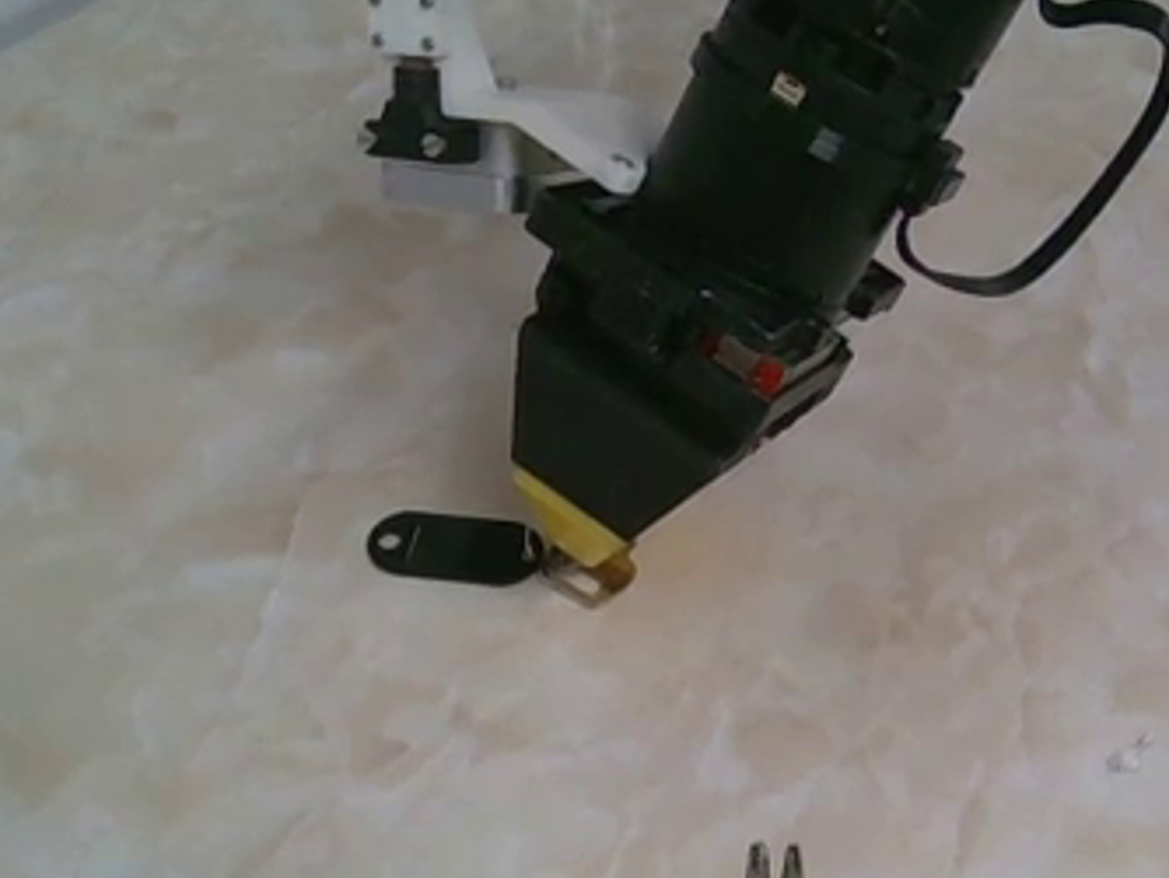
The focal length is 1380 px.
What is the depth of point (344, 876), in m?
0.32
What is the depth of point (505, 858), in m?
0.32
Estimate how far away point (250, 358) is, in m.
0.43
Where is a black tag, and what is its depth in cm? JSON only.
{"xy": [449, 547], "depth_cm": 38.0}
